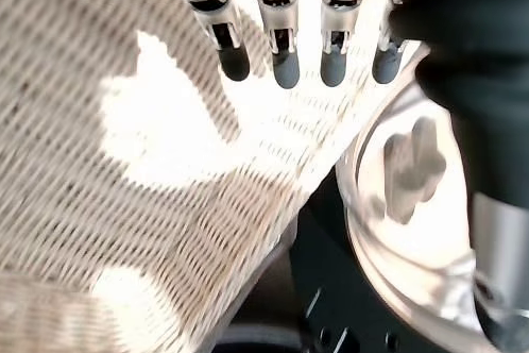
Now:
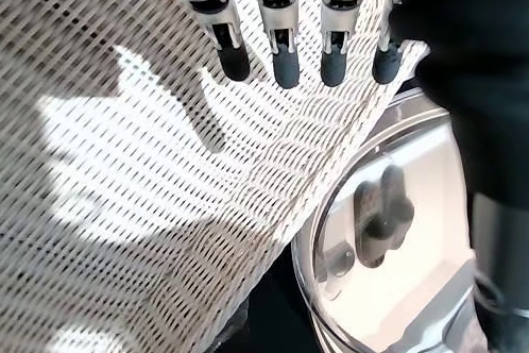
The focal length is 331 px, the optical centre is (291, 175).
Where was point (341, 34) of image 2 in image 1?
on the gripper
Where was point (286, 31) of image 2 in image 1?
on the gripper
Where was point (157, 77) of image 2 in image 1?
out of view
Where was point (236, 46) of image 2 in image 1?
on the gripper
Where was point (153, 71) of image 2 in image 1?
out of view
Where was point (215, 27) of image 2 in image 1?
on the gripper
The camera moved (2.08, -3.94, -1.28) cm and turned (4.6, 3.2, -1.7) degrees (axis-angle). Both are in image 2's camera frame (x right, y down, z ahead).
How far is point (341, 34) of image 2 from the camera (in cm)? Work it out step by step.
In image 1: it moves with the camera, so can't triangulate
Depth by eye ≈ 13.4 cm
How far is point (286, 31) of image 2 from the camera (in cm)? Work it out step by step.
In image 1: it moves with the camera, so can't triangulate
Depth by eye ≈ 12.7 cm
